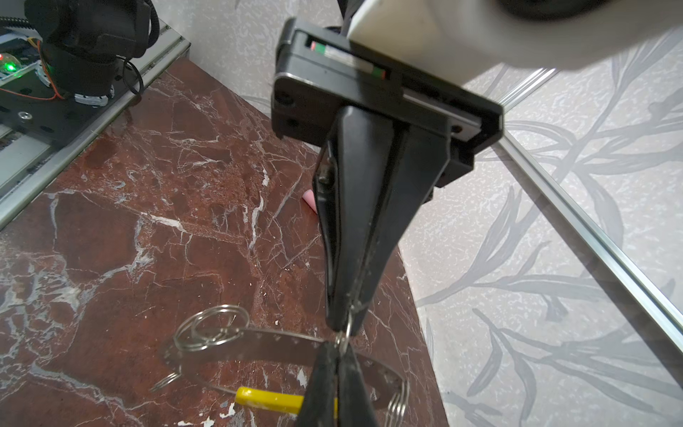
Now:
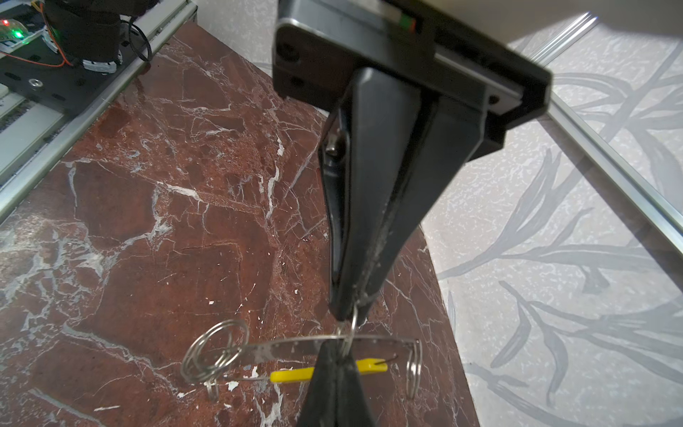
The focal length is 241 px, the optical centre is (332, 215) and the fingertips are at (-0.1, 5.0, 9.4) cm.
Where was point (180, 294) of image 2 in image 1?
[158, 328]
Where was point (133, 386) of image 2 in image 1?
out of view
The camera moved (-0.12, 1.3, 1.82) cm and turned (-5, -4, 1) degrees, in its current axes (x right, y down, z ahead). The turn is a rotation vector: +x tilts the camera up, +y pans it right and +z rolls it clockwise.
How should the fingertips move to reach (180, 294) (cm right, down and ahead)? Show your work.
Same point in image 1: (158, 328)
Lens distortion: small, but non-square pixels can throw off triangulation
Depth by eye ≈ 25.9 cm
Right of the camera ≈ -16.4 cm
Down from the camera ≈ 8.0 cm
Offset = (right, down, depth) - fingertips = (-16.4, 8.0, 25.9) - (-0.1, 5.0, 9.4) = (-16.3, 3.0, 16.5) cm
Would the fingertips close on that exact spot? no
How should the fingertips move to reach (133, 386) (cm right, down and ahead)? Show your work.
Same point in image 1: out of view, so can't triangulate
Depth by eye ≈ 20.7 cm
Right of the camera ≈ -17.2 cm
Down from the camera ≈ 13.8 cm
Offset = (right, down, depth) - fingertips = (-17.2, 13.8, 20.7) - (-0.1, 5.0, 9.4) = (-17.1, 8.8, 11.3) cm
Would the fingertips close on that exact spot? no
